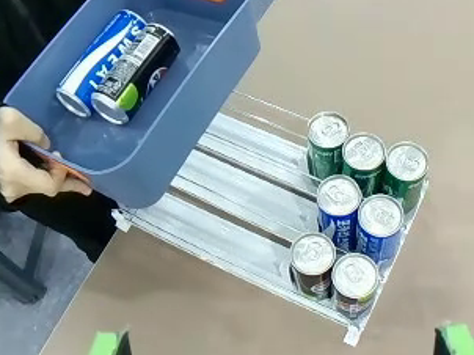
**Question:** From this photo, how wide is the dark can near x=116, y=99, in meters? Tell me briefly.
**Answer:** Measured across, the dark can near x=116, y=99 comes to 0.048 meters.

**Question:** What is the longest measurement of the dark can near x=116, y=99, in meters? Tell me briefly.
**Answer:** From one end to the other, the dark can near x=116, y=99 is roughly 0.122 meters.

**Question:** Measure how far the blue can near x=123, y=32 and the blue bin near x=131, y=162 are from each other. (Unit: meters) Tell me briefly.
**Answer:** Between the blue can near x=123, y=32 and the blue bin near x=131, y=162, the distance is 0.193 meters.

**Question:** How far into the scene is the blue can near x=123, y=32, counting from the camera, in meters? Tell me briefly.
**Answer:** Looking through the camera, the blue can near x=123, y=32 is about 0.629 meters away.

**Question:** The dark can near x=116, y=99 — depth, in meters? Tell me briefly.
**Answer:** From the viewpoint of this photo, the dark can near x=116, y=99 is 0.585 meters away.

